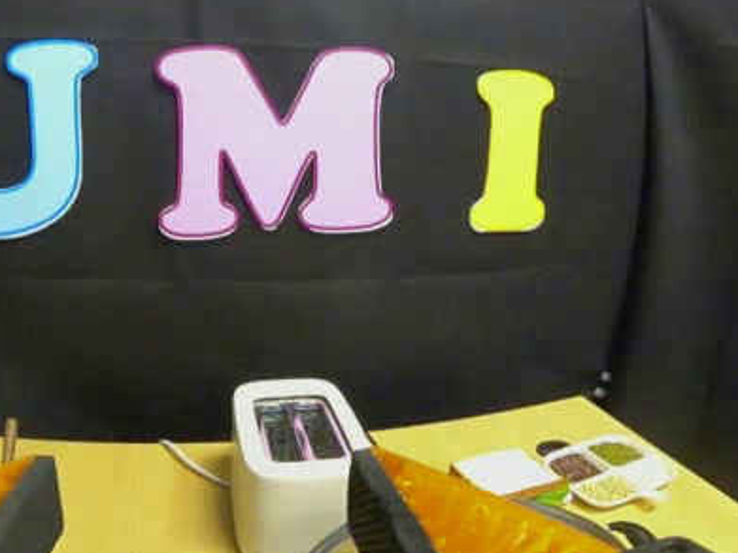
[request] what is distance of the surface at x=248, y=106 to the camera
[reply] 0.824m
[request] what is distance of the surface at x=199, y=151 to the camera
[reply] 0.819m
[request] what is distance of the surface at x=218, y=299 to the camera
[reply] 0.891m
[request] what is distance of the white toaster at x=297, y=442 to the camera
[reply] 0.584m
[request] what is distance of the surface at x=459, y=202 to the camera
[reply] 0.976m
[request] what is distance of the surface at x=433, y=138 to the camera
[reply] 0.931m
